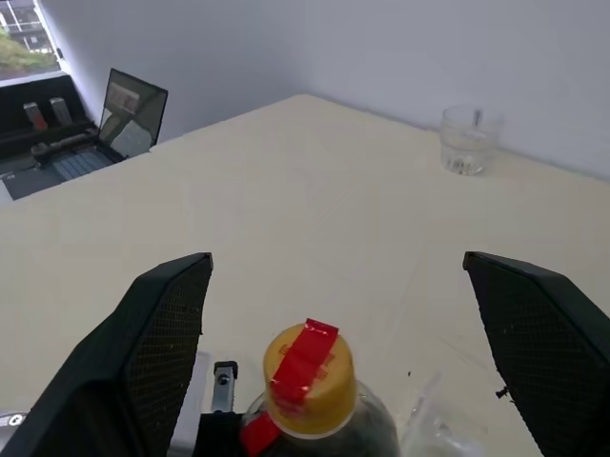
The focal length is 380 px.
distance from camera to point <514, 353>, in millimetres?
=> It's about 81 millimetres away.
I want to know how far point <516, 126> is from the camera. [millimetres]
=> That's 557 millimetres.
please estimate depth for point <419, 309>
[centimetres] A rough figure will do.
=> It's about 36 centimetres away.
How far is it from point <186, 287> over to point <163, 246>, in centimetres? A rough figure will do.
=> Approximately 38 centimetres.
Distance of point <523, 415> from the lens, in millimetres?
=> 78 millimetres, roughly.
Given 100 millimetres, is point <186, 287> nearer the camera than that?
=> Yes
